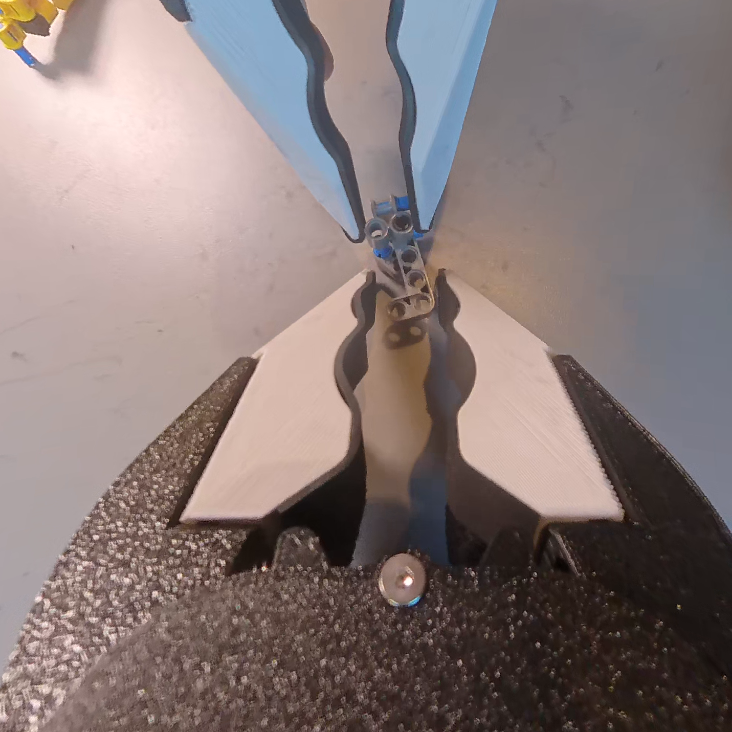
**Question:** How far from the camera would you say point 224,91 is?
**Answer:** Roughly 17.3 cm.

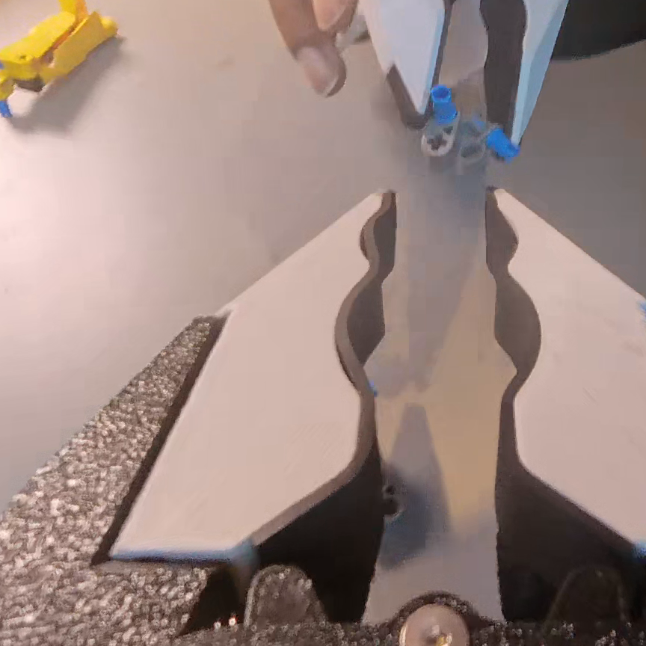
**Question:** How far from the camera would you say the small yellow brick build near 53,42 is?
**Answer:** Roughly 28.2 cm.

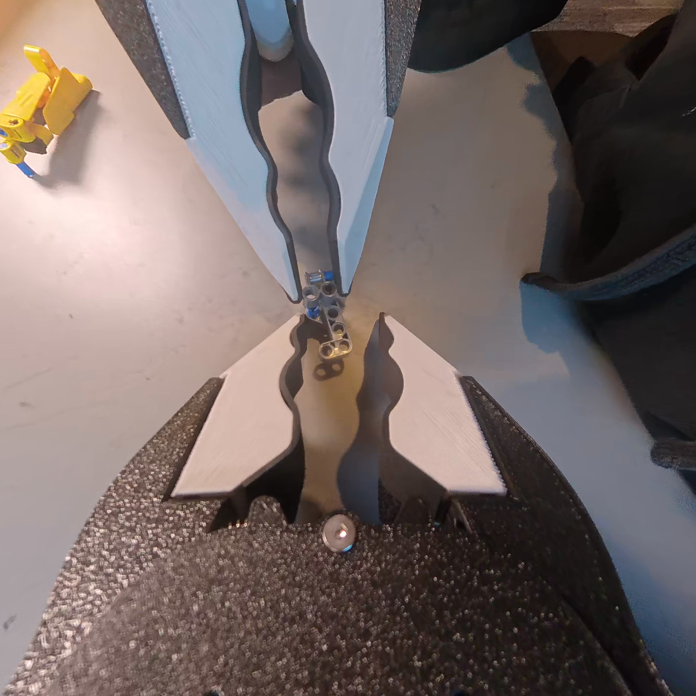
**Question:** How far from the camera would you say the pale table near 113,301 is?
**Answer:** Roughly 15.2 cm.

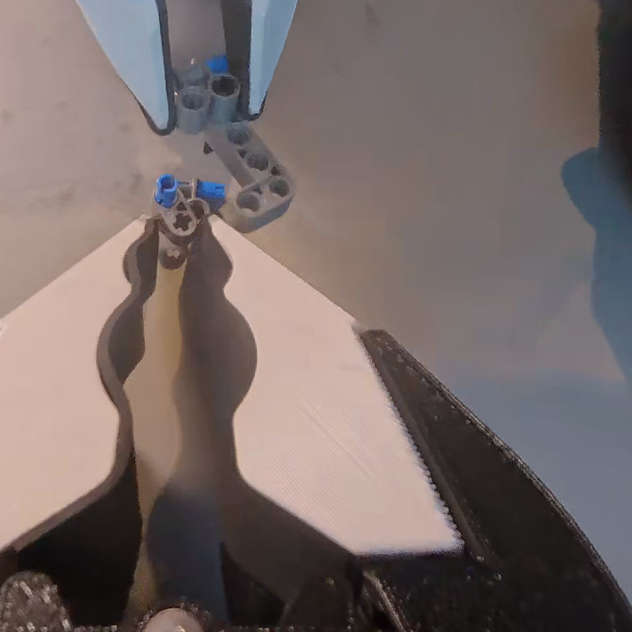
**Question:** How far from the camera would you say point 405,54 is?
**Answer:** Roughly 18.7 cm.

